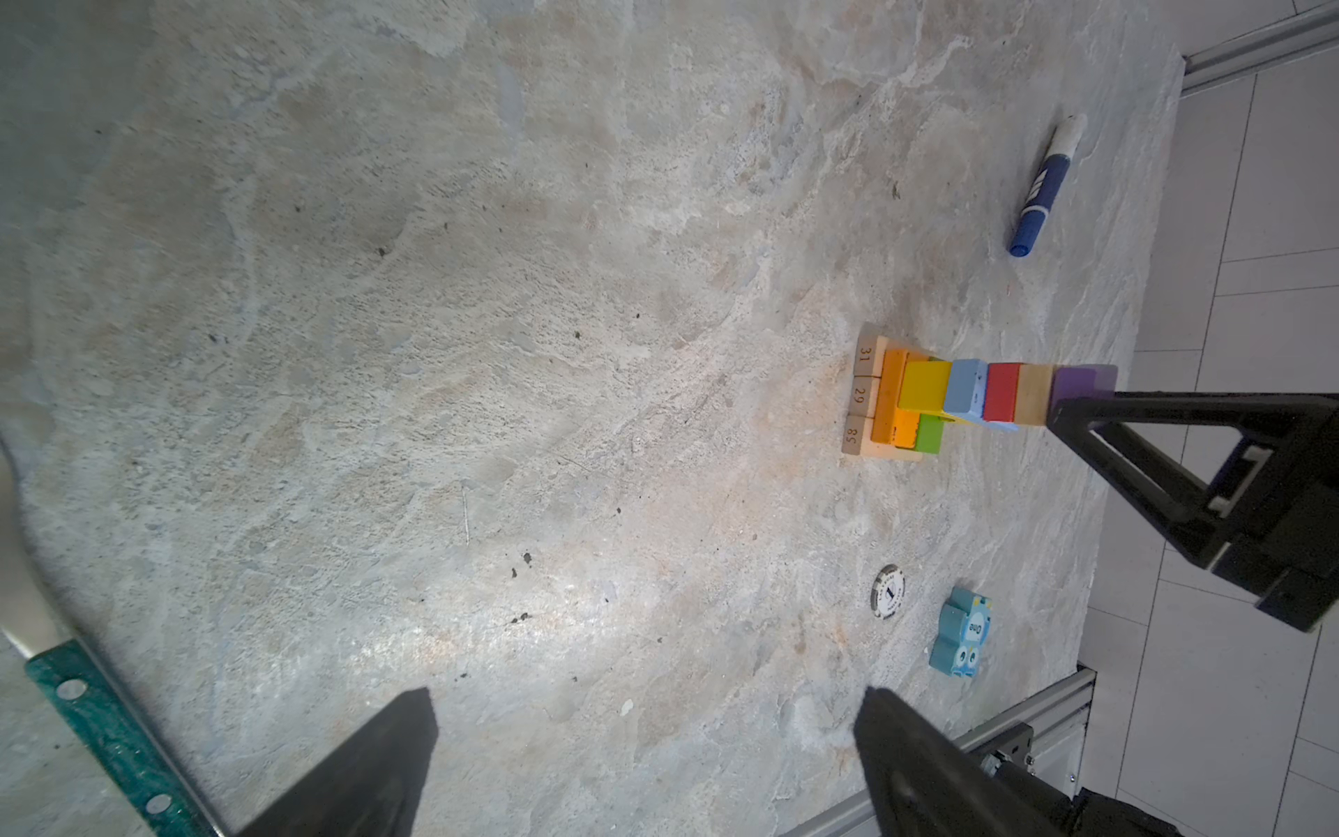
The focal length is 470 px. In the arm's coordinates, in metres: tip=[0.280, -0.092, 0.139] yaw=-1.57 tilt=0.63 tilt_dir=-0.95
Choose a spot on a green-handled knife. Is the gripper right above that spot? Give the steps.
Green-handled knife: at (107, 731)
Spot straight below the gripper: (486, 539)
Gap right in the picture ≈ -0.118 m
Gap up in the picture ≈ -0.037 m
Picture right, in the arm's axes = (cos(yaw), sin(yaw)) = (cos(-1.57), sin(-1.57)) = (0.001, -1.000)
Picture up, in the arm's axes = (-sin(yaw), cos(yaw)) = (1.000, 0.001)
Move = gap right · picture right + gap up · picture up = -0.118 · (0.001, -1.000) + (-0.037) · (1.000, 0.001) = (-0.037, 0.118) m
Goal = tip + move = (0.280, -0.092) + (-0.037, 0.118) = (0.243, 0.026) m
Distance to move = √((-0.037)² + 0.118²) = 0.124 m
Lined up (within 0.02 m)? 0.124 ≥ 0.02, so no
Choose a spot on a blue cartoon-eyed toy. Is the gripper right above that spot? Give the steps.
Blue cartoon-eyed toy: at (960, 642)
Spot straight below the gripper: (486, 539)
Gap right in the picture ≈ 0.391 m
Gap up in the picture ≈ -0.145 m
Picture right, in the arm's axes = (cos(yaw), sin(yaw)) = (cos(-1.57), sin(-1.57)) = (0.001, -1.000)
Picture up, in the arm's axes = (-sin(yaw), cos(yaw)) = (1.000, 0.001)
Move = gap right · picture right + gap up · picture up = 0.391 · (0.001, -1.000) + (-0.145) · (1.000, 0.001) = (-0.145, -0.391) m
Goal = tip + move = (0.280, -0.092) + (-0.145, -0.391) = (0.135, -0.483) m
Distance to move = √((-0.145)² + (-0.391)²) = 0.417 m
Lined up (within 0.02 m)? 0.417 ≥ 0.02, so no
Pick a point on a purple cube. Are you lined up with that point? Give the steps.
Purple cube: at (1081, 381)
Spot straight below the gripper: (486, 539)
Gap right in the picture ≈ 0.267 m
Gap up in the picture ≈ 0.064 m
Picture right, in the arm's axes = (cos(yaw), sin(yaw)) = (cos(-1.57), sin(-1.57)) = (0.001, -1.000)
Picture up, in the arm's axes = (-sin(yaw), cos(yaw)) = (1.000, 0.001)
Move = gap right · picture right + gap up · picture up = 0.267 · (0.001, -1.000) + 0.064 · (1.000, 0.001) = (0.064, -0.267) m
Goal = tip + move = (0.280, -0.092) + (0.064, -0.267) = (0.344, -0.359) m
Distance to move = √(0.064² + (-0.267)²) = 0.275 m
Lined up (within 0.02 m)? 0.275 ≥ 0.02, so no
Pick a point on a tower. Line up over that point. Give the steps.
Tower: at (942, 406)
Spot straight below the gripper: (486, 539)
Gap right in the picture ≈ 0.246 m
Gap up in the picture ≈ 0.051 m
Picture right, in the arm's axes = (cos(yaw), sin(yaw)) = (cos(-1.57), sin(-1.57)) = (0.001, -1.000)
Picture up, in the arm's axes = (-sin(yaw), cos(yaw)) = (1.000, 0.001)
Move = gap right · picture right + gap up · picture up = 0.246 · (0.001, -1.000) + 0.051 · (1.000, 0.001) = (0.051, -0.246) m
Goal = tip + move = (0.280, -0.092) + (0.051, -0.246) = (0.331, -0.338) m
Distance to move = √(0.051² + (-0.246)²) = 0.251 m
Lined up before moving (within 0.02 m)? 0.251 ≥ 0.02, so no
